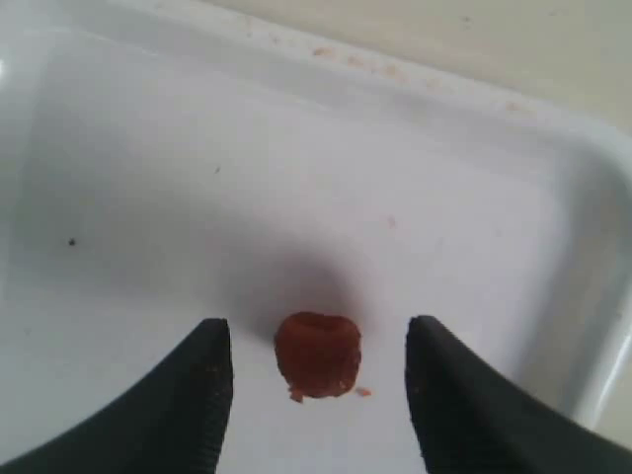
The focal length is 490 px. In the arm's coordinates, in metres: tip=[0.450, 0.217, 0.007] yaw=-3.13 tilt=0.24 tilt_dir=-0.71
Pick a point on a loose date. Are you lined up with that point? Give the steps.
Loose date: pixel (317, 353)
Spot straight below the gripper: (324, 343)
Offset right in the image ≈ -0.002 m
Offset up in the image ≈ -0.003 m
Image right, in the arm's axes = (cos(yaw), sin(yaw)) = (cos(-3.13), sin(-3.13)) = (-1.000, -0.012)
Image up, in the arm's axes = (-sin(yaw), cos(yaw)) = (0.012, -1.000)
Move = offset right * image right + offset up * image up = -0.002 * (-1.000, -0.012) + (-0.003) * (0.012, -1.000) = (0.002, 0.003) m
Target = tip + move = (0.450, 0.217) + (0.002, 0.003) = (0.452, 0.220) m
Distance to move = sqrt(0.002^2 + 0.003^2) = 0.004 m
Lined up (within 0.02 m)? 0.004 < 0.02, so yes
